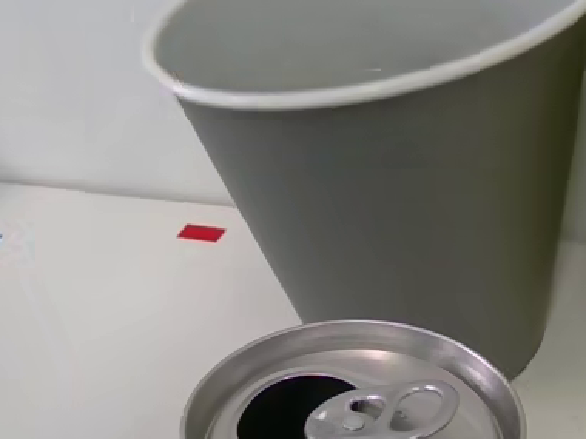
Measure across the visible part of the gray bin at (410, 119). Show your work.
True span ≈ 18.6 cm
Opposite edges: (150, 68), (572, 150)
Apparent span = √((572 − 150)² + (150 − 68)²) = 430 px
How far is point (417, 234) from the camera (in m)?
0.256
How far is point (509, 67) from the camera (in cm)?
20.2
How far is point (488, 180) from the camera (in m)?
0.242
